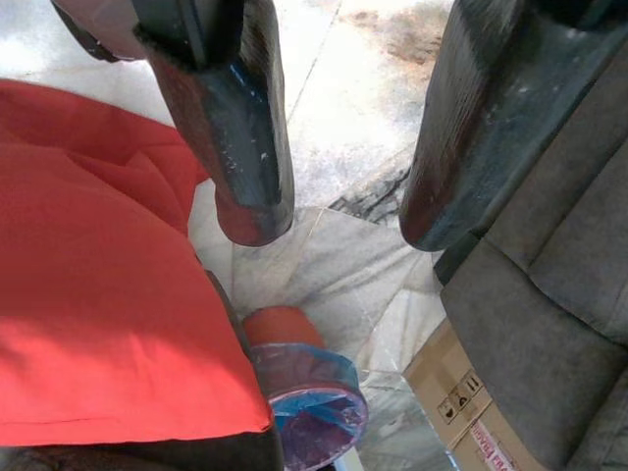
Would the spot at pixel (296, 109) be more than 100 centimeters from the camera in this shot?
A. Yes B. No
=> B
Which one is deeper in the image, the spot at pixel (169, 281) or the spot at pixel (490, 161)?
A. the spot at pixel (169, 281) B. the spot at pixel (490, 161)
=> A
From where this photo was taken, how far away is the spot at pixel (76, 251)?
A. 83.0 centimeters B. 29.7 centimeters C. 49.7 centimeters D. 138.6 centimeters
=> B
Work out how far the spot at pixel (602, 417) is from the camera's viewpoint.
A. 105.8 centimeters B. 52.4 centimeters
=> B
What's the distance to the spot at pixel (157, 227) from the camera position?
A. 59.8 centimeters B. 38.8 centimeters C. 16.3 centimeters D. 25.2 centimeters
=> B
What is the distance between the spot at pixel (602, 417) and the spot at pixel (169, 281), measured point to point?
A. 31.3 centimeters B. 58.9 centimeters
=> B
